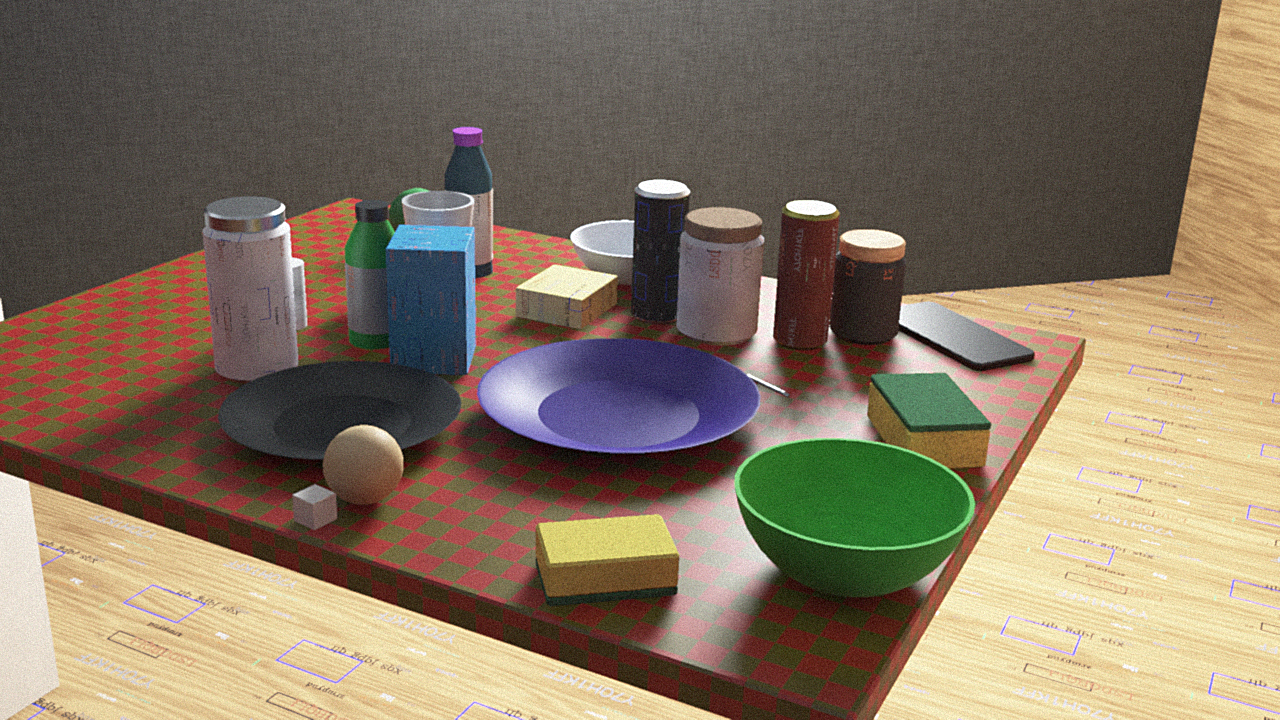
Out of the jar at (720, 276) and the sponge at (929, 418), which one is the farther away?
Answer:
jar
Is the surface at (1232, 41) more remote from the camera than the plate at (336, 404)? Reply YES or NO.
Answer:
YES
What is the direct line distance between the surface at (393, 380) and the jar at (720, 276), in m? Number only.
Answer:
0.32
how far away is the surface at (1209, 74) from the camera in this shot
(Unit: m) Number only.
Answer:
4.31
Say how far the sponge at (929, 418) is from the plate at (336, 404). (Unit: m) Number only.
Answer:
0.48
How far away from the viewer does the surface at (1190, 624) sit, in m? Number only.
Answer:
2.59
